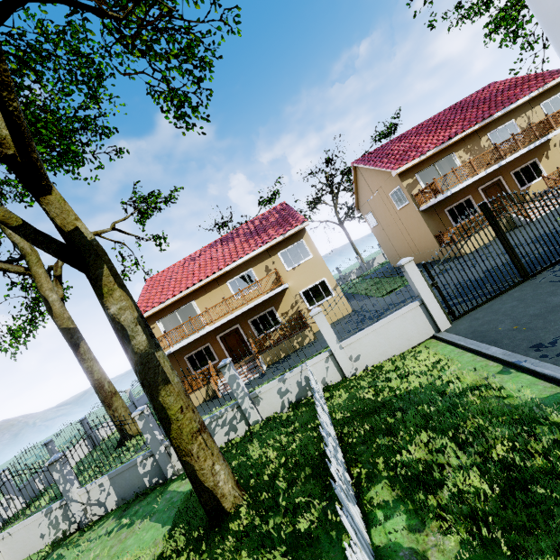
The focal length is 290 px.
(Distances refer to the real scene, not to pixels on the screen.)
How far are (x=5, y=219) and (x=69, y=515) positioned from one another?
963 cm

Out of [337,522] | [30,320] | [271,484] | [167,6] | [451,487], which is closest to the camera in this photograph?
[451,487]

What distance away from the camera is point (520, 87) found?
19.9 m

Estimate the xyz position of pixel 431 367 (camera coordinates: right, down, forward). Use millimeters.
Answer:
(3861, 2233, 7353)

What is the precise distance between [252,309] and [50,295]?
12251 millimetres

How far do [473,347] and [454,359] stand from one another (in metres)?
0.52

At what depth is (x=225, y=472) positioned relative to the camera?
19.4 feet

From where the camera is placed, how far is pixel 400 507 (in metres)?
4.04

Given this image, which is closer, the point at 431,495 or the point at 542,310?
the point at 431,495

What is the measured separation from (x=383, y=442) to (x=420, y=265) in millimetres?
18980

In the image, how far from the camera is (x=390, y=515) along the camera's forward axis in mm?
3914

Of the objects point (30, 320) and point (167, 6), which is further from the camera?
point (30, 320)

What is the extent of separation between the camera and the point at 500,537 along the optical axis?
3043 millimetres

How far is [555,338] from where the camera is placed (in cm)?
588

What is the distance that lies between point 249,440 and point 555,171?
22445mm

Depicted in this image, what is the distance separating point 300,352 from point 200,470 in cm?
1106

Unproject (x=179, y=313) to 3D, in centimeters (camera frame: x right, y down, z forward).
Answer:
(-879, 291, 2515)

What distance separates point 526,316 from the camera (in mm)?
7216

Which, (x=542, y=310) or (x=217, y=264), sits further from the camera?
(x=217, y=264)

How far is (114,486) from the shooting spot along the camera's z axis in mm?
9436

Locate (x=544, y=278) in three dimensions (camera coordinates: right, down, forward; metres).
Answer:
(7.97, -0.05, 8.67)

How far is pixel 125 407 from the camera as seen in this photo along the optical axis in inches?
726

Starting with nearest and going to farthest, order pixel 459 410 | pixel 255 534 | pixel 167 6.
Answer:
pixel 255 534 → pixel 459 410 → pixel 167 6
